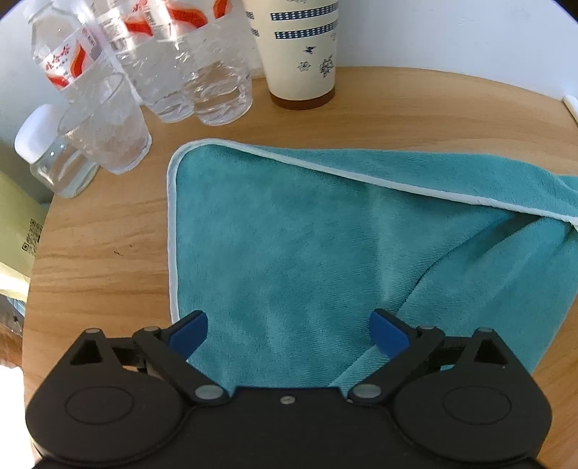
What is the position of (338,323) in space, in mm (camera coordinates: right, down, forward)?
(28, 45, 151)

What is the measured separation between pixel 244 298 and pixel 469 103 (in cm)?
29.1

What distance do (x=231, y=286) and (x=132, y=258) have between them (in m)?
0.10

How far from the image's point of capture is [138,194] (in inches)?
8.54

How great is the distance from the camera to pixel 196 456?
0.123 feet

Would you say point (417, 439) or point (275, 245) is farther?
point (275, 245)

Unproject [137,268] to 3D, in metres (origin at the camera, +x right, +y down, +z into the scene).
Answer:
(-0.120, 0.018, 0.188)

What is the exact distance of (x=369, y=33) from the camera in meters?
0.21

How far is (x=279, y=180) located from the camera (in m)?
0.20

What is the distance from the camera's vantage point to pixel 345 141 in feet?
0.68

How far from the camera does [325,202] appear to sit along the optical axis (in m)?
0.18

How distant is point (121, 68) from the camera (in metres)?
0.17

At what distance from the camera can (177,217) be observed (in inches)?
7.71

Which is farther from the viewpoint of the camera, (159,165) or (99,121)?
(159,165)

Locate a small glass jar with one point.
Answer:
(54,159)

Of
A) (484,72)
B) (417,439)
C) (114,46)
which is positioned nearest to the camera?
(417,439)

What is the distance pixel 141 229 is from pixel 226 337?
4.72 inches

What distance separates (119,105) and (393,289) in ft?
0.85

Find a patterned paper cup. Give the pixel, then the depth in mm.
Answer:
(300, 50), 167 mm
